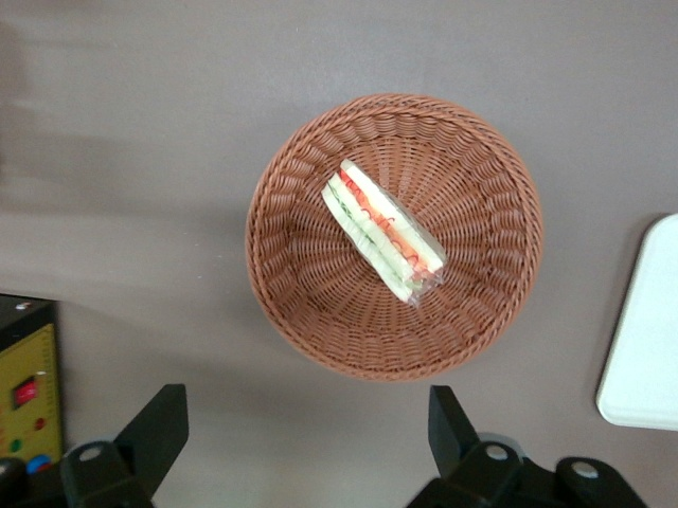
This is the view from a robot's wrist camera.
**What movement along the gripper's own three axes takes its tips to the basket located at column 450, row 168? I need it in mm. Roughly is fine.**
The move is 126 millimeters to the right, 101 millimeters up and 280 millimeters forward.

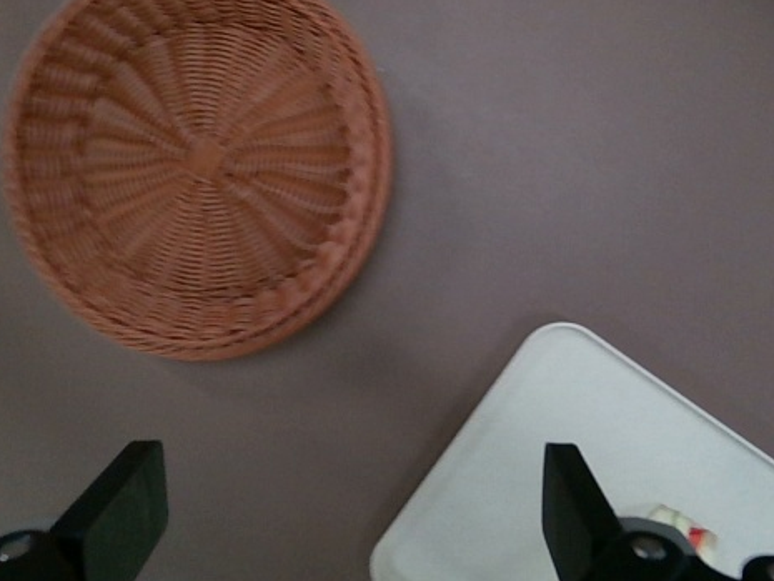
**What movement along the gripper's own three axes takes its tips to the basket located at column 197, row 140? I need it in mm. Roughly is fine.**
The move is 150 millimeters to the left, 76 millimeters up and 359 millimeters forward.

